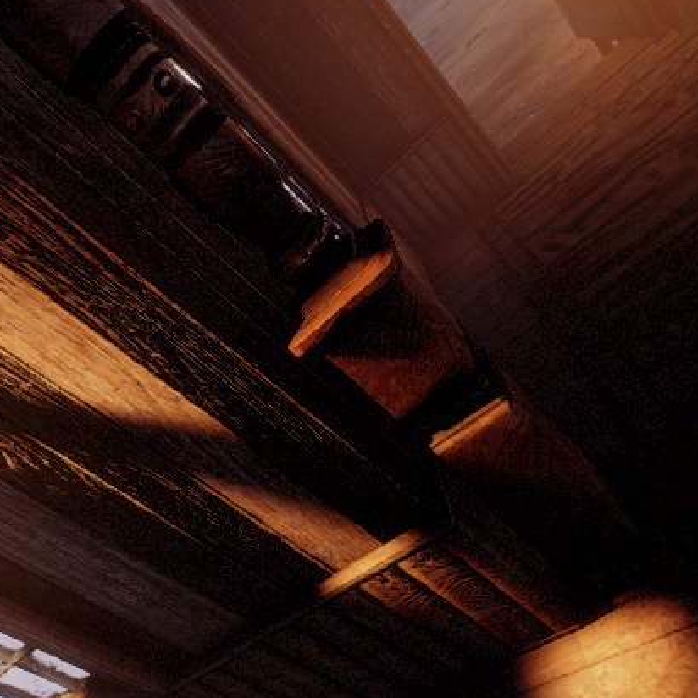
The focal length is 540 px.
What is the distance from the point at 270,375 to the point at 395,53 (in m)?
4.10

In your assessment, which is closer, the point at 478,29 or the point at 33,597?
the point at 33,597

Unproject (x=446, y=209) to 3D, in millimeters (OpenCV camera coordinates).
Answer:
(894, -1305, 5373)

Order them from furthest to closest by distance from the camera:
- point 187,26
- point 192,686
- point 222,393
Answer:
1. point 187,26
2. point 192,686
3. point 222,393

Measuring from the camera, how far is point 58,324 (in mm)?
1392

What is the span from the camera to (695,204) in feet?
10.7

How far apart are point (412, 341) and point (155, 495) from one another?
3.23 ft

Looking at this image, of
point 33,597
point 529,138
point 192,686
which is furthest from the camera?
point 529,138

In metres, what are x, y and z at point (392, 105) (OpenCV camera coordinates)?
(0.35, -2.09, 4.93)

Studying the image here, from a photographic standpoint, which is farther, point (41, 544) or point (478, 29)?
point (478, 29)

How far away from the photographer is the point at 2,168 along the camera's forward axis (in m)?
1.19

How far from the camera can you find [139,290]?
1360mm

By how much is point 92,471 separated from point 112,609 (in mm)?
750

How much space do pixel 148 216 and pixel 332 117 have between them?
3.74m

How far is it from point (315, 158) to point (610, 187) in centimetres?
227

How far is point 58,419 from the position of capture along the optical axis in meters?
1.55

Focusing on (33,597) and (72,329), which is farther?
(33,597)

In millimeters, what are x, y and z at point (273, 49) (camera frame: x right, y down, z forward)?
(-650, -2459, 4648)

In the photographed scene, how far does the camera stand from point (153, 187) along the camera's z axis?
5.74 ft

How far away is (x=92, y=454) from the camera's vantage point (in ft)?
5.32

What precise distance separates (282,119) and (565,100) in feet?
8.73

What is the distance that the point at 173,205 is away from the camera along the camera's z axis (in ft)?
5.84

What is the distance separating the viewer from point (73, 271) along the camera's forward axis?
1324 mm
